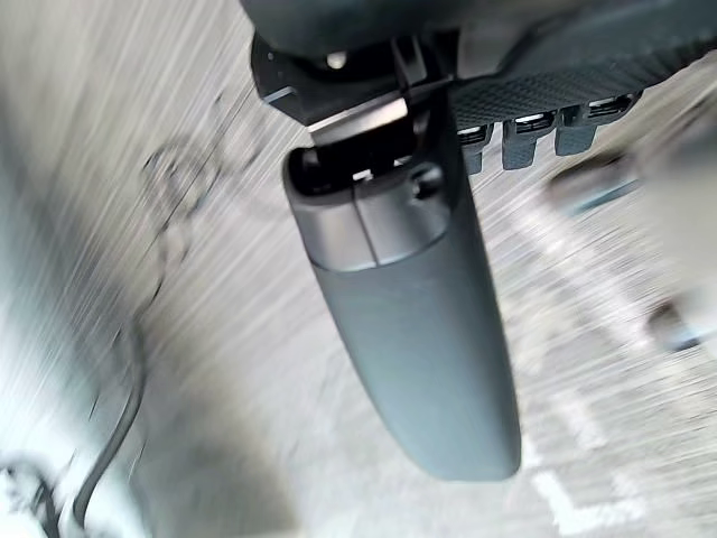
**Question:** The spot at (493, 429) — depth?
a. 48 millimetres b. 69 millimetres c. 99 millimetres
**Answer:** b. 69 millimetres

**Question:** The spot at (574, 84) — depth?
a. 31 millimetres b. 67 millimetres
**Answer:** b. 67 millimetres

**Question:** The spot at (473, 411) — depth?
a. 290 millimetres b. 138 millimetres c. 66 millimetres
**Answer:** c. 66 millimetres

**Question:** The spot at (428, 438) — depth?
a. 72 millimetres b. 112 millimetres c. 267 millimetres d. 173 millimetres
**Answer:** a. 72 millimetres

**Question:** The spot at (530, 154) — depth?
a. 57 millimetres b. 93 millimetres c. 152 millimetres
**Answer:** c. 152 millimetres

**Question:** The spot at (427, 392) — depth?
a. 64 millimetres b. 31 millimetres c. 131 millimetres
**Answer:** a. 64 millimetres

